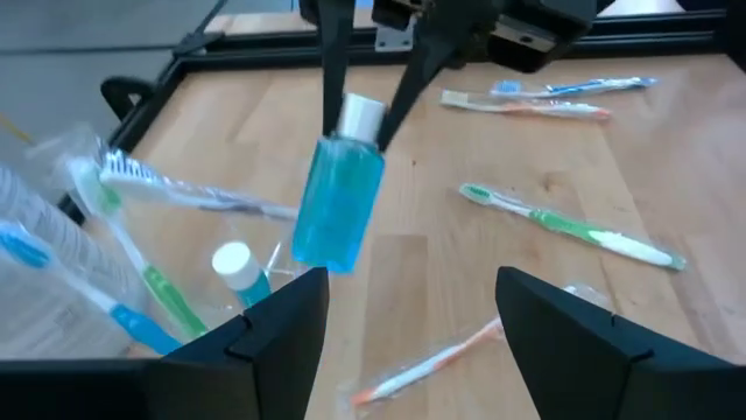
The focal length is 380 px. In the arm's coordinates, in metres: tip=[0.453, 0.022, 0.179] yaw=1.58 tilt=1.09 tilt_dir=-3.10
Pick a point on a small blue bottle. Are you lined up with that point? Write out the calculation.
Small blue bottle: pixel (345, 174)
Spot straight below the gripper: below the picture
Offset right in the picture ≈ -0.027 m
Offset up in the picture ≈ 0.074 m
Picture right, in the arm's axes = (cos(yaw), sin(yaw)) = (cos(1.58), sin(1.58)) = (-0.009, 1.000)
Picture up, in the arm's axes = (-sin(yaw), cos(yaw)) = (-1.000, -0.009)
Move = offset right × picture right + offset up × picture up = -0.027 × (-0.009, 1.000) + 0.074 × (-1.000, -0.009) = (-0.074, -0.028) m
Target = tip + move = (0.453, 0.022) + (-0.074, -0.028) = (0.379, -0.006) m
Length of the move = √((-0.074)² + (-0.028)²) = 0.079 m
Lined up (within 0.02 m)? 0.079 ≥ 0.02, so no
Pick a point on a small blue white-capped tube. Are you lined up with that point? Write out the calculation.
Small blue white-capped tube: pixel (237, 266)
Spot straight below the gripper: below the picture
Offset right in the picture ≈ -0.096 m
Offset up in the picture ≈ 0.063 m
Picture right, in the arm's axes = (cos(yaw), sin(yaw)) = (cos(1.58), sin(1.58)) = (-0.009, 1.000)
Picture up, in the arm's axes = (-sin(yaw), cos(yaw)) = (-1.000, -0.009)
Move = offset right × picture right + offset up × picture up = -0.096 × (-0.009, 1.000) + 0.063 × (-1.000, -0.009) = (-0.062, -0.097) m
Target = tip + move = (0.453, 0.022) + (-0.062, -0.097) = (0.391, -0.075) m
Length of the move = √((-0.062)² + (-0.097)²) = 0.115 m
Lined up (within 0.02 m)? 0.115 ≥ 0.02, so no
